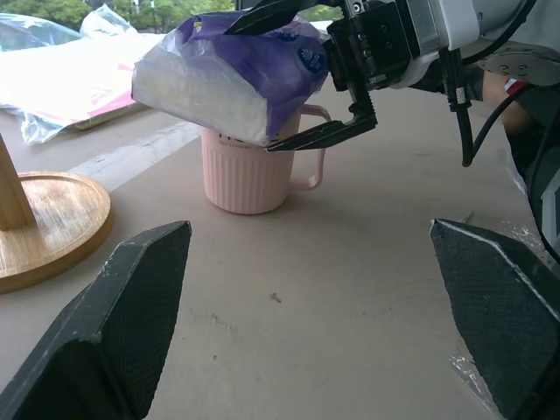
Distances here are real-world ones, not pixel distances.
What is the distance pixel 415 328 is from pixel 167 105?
8.22 inches

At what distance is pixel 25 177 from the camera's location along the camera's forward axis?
29.4 centimetres

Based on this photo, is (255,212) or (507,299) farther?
(255,212)

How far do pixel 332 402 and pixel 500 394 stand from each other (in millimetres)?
119

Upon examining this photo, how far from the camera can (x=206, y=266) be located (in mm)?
236

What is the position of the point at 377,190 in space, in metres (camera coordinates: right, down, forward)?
(0.095, -0.023, 0.340)

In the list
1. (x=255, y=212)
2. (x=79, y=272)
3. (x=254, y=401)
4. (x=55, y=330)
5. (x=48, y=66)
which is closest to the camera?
(x=55, y=330)

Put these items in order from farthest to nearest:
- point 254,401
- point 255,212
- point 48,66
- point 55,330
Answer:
point 48,66, point 255,212, point 254,401, point 55,330

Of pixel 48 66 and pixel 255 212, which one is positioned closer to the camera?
pixel 255 212

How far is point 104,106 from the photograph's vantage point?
0.436m

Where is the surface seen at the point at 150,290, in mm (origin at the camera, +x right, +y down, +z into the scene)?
(-27, 16, 72)

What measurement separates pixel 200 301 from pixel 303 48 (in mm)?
169

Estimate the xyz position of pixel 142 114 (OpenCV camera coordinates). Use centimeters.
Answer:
(-19.0, -13.6, 46.9)

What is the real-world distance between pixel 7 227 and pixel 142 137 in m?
0.195

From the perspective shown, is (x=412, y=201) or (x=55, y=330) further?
(x=412, y=201)

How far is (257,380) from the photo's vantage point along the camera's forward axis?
177 mm

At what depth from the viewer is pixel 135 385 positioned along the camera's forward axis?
0.216 feet

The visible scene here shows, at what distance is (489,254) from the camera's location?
7.3 cm

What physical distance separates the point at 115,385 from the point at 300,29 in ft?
0.736

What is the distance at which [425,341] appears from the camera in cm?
20.9

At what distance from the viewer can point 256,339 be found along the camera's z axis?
19.6 cm

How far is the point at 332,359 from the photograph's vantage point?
192 mm

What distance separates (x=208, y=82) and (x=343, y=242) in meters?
0.153
